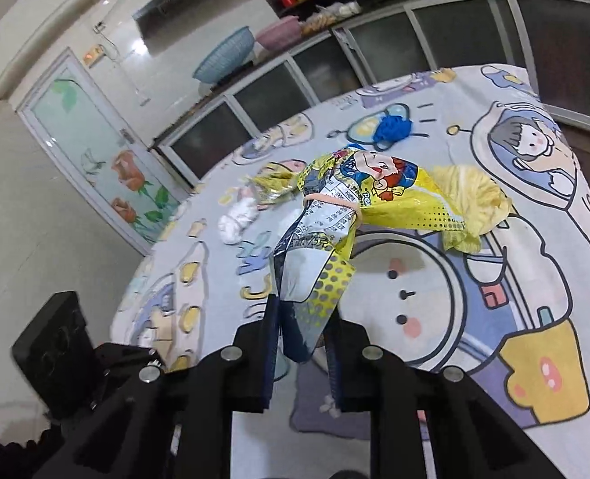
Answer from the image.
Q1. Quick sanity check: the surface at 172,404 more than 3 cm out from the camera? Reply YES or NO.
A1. YES

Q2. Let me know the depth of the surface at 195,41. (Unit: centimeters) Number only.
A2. 158.4

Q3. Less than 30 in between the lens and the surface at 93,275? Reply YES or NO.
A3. NO

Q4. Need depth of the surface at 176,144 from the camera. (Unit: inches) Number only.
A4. 56.1

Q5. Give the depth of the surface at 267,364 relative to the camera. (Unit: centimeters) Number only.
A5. 7.7

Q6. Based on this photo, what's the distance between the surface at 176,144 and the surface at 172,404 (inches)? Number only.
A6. 64.3

